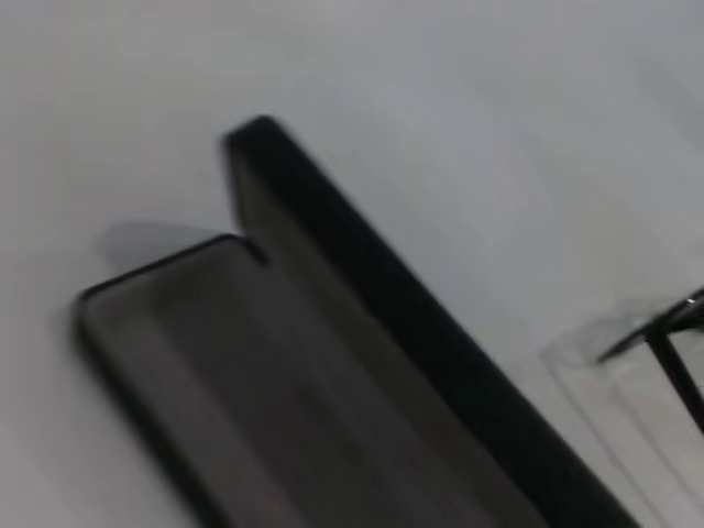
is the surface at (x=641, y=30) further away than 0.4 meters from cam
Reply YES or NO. YES
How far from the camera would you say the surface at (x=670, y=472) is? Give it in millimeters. 279 millimeters
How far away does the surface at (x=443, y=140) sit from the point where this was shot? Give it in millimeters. 355 millimeters
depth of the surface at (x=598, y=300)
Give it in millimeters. 326 millimeters
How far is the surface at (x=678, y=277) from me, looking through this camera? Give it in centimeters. 36.4 centimeters
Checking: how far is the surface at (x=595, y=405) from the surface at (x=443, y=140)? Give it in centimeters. 15.3 centimeters
